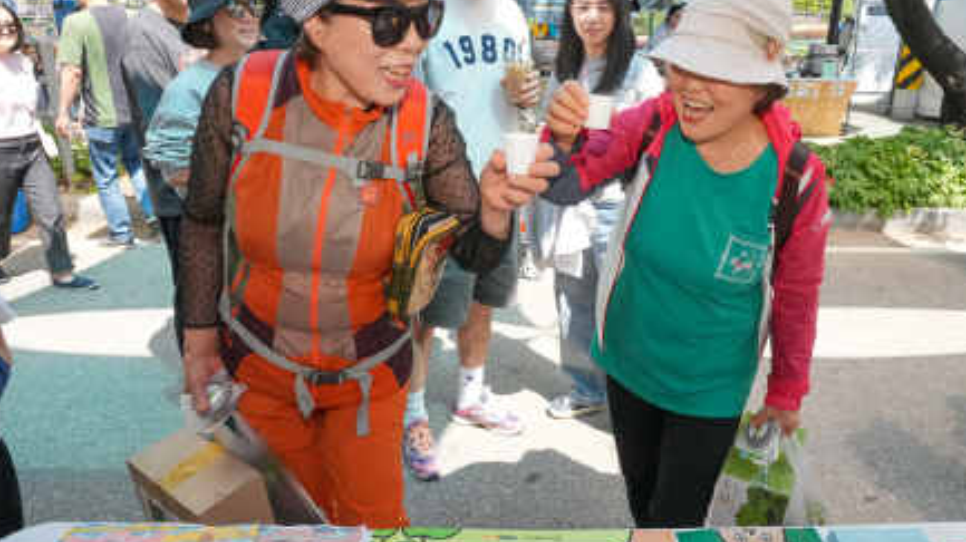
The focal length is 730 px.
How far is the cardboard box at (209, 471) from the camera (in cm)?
170.8
